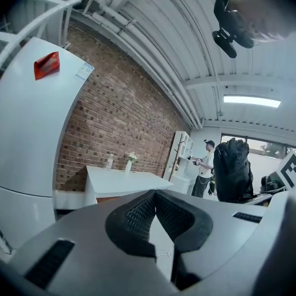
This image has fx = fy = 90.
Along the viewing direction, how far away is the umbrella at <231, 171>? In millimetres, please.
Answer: 127
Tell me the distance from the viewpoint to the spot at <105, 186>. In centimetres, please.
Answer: 66.8
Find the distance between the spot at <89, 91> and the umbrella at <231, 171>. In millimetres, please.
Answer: 1310
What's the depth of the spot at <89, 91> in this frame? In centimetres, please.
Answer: 82.2
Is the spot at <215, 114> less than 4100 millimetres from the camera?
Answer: yes
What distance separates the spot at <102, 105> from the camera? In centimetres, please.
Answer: 97.0
